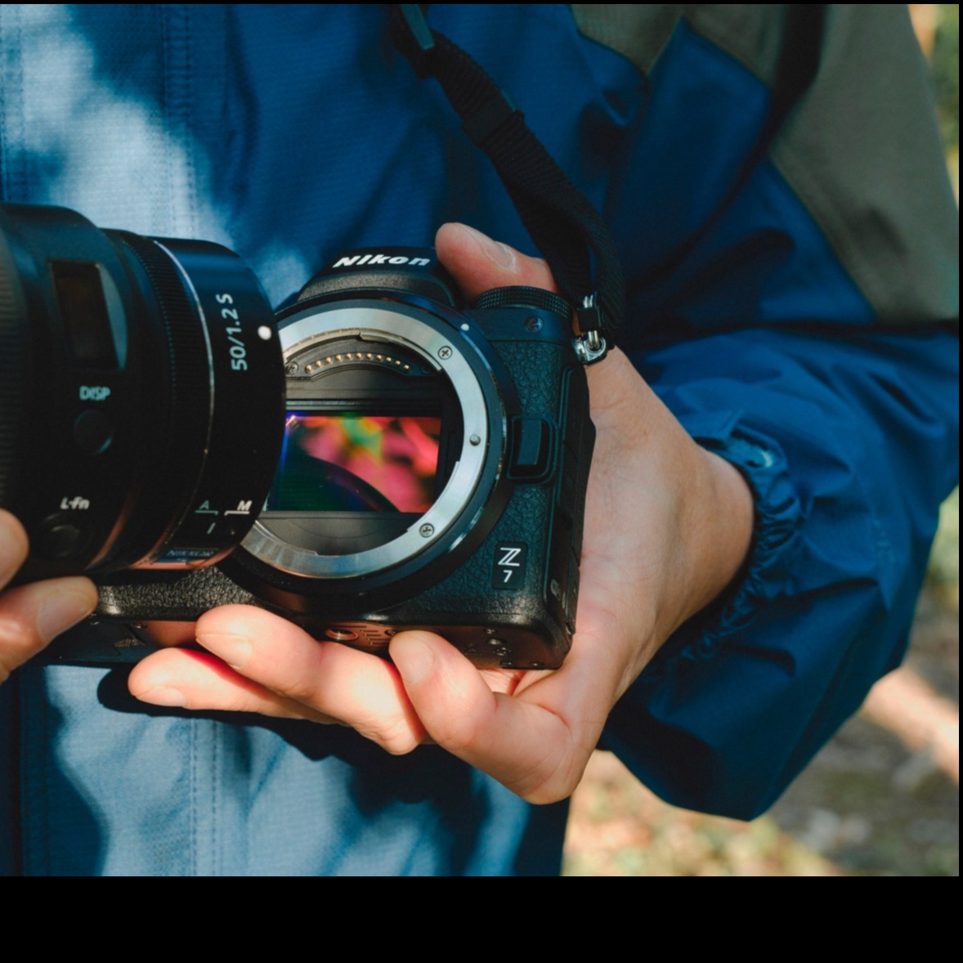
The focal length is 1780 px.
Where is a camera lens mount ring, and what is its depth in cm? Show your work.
Location: (468, 450)
Opposite edges: (367, 574), (409, 306)
Size in pixels = √((409 − 367)² + (574 − 306)²) = 271 px
Physical size ≈ 6.6 cm
Distance = focal length × physical size / size in pixels = 1780 × 6.6 / 271 = 43.4 cm
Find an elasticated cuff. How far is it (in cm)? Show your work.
Location: (763, 548)
Opposite edges: (714, 653), (765, 439)
Size in pixels = √((765 − 714)² + (653 − 439)²) = 220 px
Physical size ≈ 6.2 cm
Distance = focal length × physical size / size in pixels = 1780 × 6.2 / 220 = 50.2 cm
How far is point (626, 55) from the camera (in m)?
0.49
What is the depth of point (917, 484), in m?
0.54
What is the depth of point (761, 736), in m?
0.50
